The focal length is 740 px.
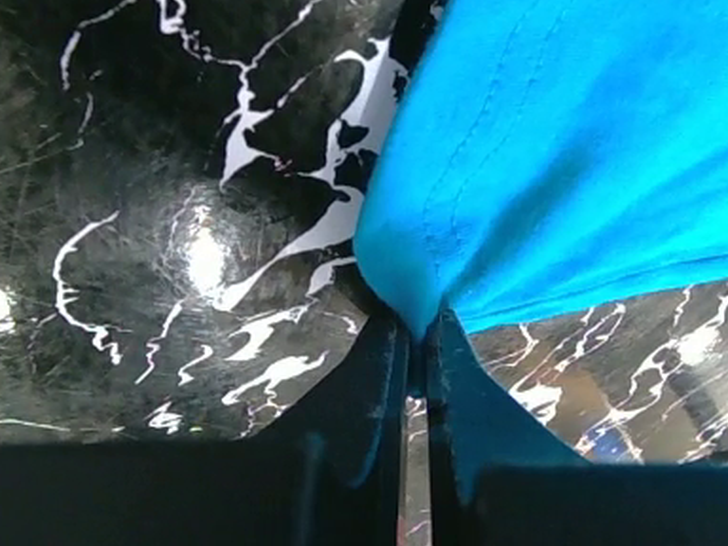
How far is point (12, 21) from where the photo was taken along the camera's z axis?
0.075 m

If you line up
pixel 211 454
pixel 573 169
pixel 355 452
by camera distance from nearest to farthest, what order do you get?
pixel 211 454
pixel 355 452
pixel 573 169

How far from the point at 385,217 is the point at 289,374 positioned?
56 mm

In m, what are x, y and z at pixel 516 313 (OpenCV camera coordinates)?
(0.033, 0.009, 0.159)

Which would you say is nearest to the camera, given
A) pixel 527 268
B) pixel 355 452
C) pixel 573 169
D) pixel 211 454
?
pixel 211 454

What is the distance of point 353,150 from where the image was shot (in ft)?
0.352

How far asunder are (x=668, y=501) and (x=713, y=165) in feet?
0.412

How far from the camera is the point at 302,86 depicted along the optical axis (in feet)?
0.307

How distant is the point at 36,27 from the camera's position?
0.076m

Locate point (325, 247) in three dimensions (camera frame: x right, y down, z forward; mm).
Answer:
(-6, -4, 125)

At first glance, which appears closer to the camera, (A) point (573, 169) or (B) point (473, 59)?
(B) point (473, 59)

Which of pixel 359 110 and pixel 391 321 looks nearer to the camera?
pixel 359 110

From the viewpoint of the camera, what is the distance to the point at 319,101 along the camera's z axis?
97mm

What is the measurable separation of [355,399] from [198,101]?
41 millimetres

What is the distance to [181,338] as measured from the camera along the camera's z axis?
134 mm

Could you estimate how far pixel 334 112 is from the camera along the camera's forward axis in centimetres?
9.9

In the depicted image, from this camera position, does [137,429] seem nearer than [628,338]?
Yes

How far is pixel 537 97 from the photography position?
0.340 ft

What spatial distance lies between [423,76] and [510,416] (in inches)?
1.72

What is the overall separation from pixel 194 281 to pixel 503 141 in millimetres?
54

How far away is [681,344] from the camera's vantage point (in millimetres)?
239

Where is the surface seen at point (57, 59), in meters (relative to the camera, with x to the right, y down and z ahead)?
(-0.032, -0.023, 0.080)

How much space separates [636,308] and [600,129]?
0.094 m
